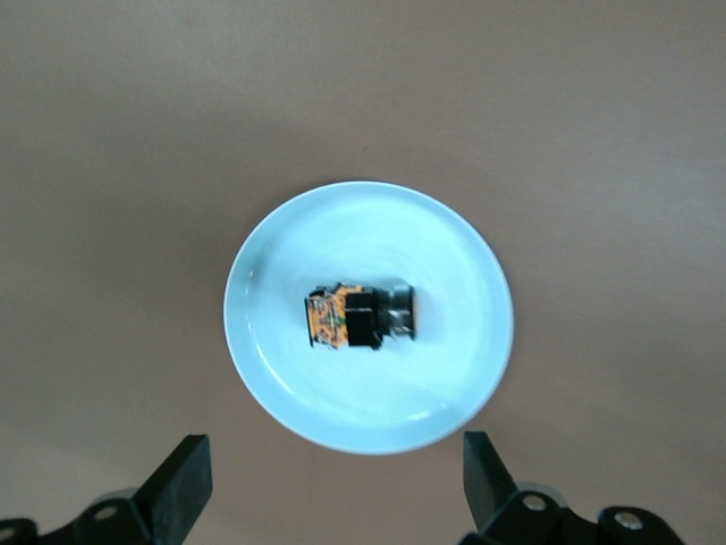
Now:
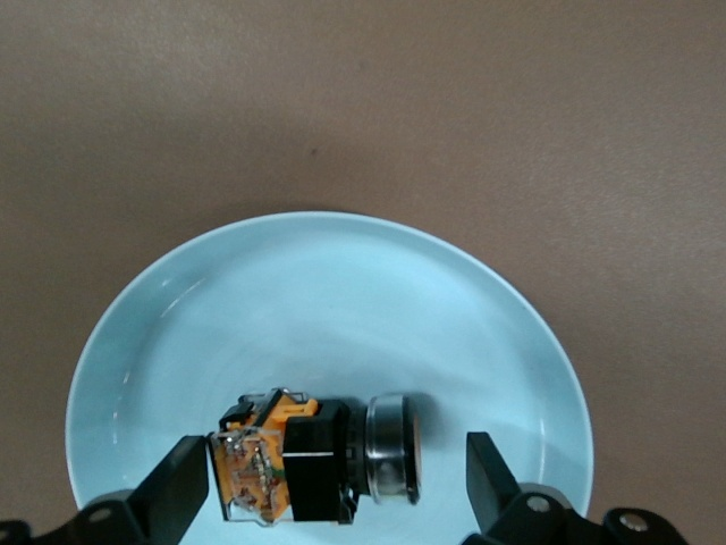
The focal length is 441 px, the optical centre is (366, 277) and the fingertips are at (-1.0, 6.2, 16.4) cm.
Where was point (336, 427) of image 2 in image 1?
[373, 297]
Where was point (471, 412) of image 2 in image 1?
[447, 299]
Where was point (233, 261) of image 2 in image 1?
[314, 210]
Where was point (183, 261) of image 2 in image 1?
[290, 208]
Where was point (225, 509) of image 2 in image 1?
[311, 340]
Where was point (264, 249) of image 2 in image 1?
[332, 203]
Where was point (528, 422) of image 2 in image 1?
[478, 307]
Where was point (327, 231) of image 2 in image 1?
[369, 192]
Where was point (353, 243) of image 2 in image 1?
[384, 199]
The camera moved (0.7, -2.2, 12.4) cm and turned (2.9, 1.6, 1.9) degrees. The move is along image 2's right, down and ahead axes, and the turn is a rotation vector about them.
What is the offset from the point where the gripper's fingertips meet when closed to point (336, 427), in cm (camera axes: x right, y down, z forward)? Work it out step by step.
Match in image 1: (373, 297)
Lens distortion: small
Without the rotation = (373, 297) rotated by (-2.9, -1.6, -1.9) degrees = (362, 319)
Shift in y = 319 − 427 = -108 px
Pixels from centre = 319 − 277 = 42 px
Depth = (focal length × move down − pixels from centre × move ahead) / shift = (441 × (-2.2) − 42 × 12.4) / (-108) = (-970.2 − 520.8) / (-108) = -1491 / (-108) = 13.8 cm
Right of the camera = (x − centre x) × depth / focal length = (336 − 366) × 13.8 / 441 = -0.9 cm
Down from the camera = (y − centre y) × depth / focal length = (427 − 277) × 13.8 / 441 = 4.7 cm
Offset = (right, down, depth) − fingertips = (-0.9, 4.7, 13.8) − (-1.0, 6.2, 16.4) = (0.1, -1.5, -2.6) cm
Would closing now pinch that exact spot? maybe
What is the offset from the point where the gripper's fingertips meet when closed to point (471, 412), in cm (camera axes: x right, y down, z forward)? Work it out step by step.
Match in image 1: (447, 299)
Lens distortion: small
Without the rotation = (447, 299) rotated by (-2.9, -1.6, -1.9) degrees = (436, 319)
Shift in y = 319 − 412 = -93 px
Pixels from centre = 319 − 277 = 42 px
Depth = (focal length × move down − pixels from centre × move ahead) / shift = (441 × (-2.2) − 42 × 12.4) / (-93) = (-970.2 − 520.8) / (-93) = -1491 / (-93) = 16.0 cm
Right of the camera = (x − centre x) × depth / focal length = (471 − 366) × 16.0 / 441 = 3.8 cm
Down from the camera = (y − centre y) × depth / focal length = (412 − 277) × 16.0 / 441 = 4.9 cm
Offset = (right, down, depth) − fingertips = (3.8, 4.9, 16.0) − (-1.0, 6.2, 16.4) = (4.8, -1.3, -0.4) cm
Would closing now pinch that exact spot? maybe
